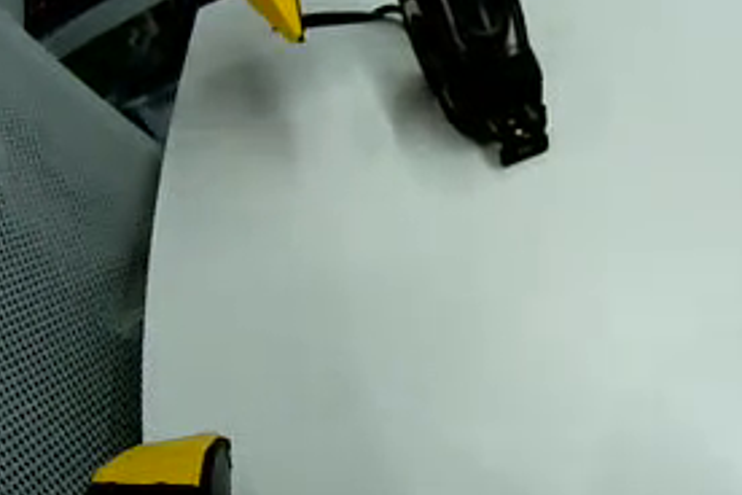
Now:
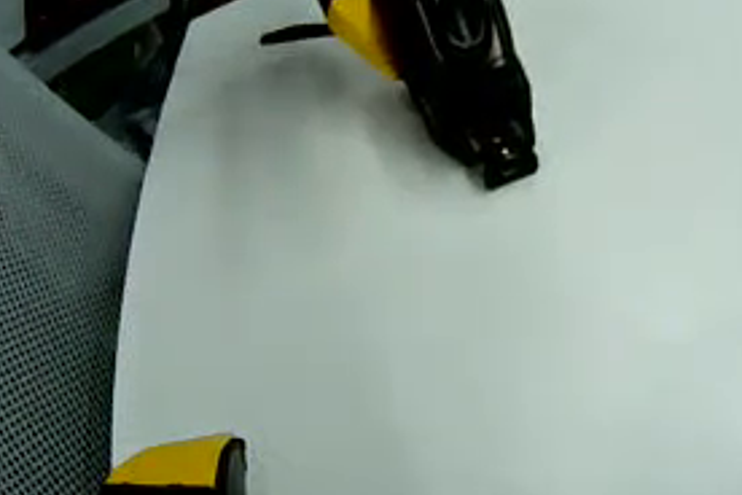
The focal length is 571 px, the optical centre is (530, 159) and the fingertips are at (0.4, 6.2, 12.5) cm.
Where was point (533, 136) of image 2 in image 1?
[544, 118]
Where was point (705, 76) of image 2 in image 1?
[703, 66]
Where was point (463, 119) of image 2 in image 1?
[480, 103]
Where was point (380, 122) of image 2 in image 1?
[399, 103]
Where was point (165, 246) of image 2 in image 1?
[188, 224]
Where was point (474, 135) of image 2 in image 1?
[490, 117]
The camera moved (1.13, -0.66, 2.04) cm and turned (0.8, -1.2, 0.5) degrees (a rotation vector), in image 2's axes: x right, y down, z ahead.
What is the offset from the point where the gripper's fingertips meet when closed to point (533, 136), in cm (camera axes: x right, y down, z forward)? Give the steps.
In image 1: (544, 118)
Lens distortion: small
With the camera's turn undone = (544, 118) rotated by (-0.8, 1.2, -0.5) degrees = (556, 126)
Parallax in x = 556 - 533 = 23 px
Pixels from centre = 556 - 530 = 26 px
Depth = (focal length × move right - pixels from centre × move ahead) / parallax = (571 × 1.13 - 26 × 2.04) / 23 = (645.23 - 53.04) / 23 = 592.19 / 23 = 25.7 cm
Right of the camera = (x - centre x) × depth / focal length = (533 - 530) × 25.7 / 571 = 0.1 cm
Down from the camera = (y - centre y) × depth / focal length = (136 - 159) × 25.7 / 571 = -1.0 cm
Offset = (right, down, depth) - fingertips = (0.1, -1.0, 25.7) - (0.4, 6.2, 12.5) = (-0.3, -7.2, 13.2) cm
Between the fingers? no
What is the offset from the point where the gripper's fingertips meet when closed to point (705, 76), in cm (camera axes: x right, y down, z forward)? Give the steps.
In image 1: (703, 66)
Lens distortion: small
With the camera's turn undone = (703, 66) rotated by (-0.8, 1.2, -0.5) degrees = (715, 72)
Parallax in x = 715 - 705 = 10 px
Pixels from centre = 715 - 530 = 185 px
Depth = (focal length × move right - pixels from centre × move ahead) / parallax = (571 × 1.13 - 185 × 2.04) / 10 = (645.23 - 377.4) / 10 = 267.83 / 10 = 26.8 cm
Right of the camera ≈ 8.6 cm
Down from the camera ≈ -4.1 cm
Offset = (right, down, depth) - fingertips = (8.6, -4.1, 26.8) - (0.4, 6.2, 12.5) = (8.2, -10.3, 14.3) cm
Between the fingers? no
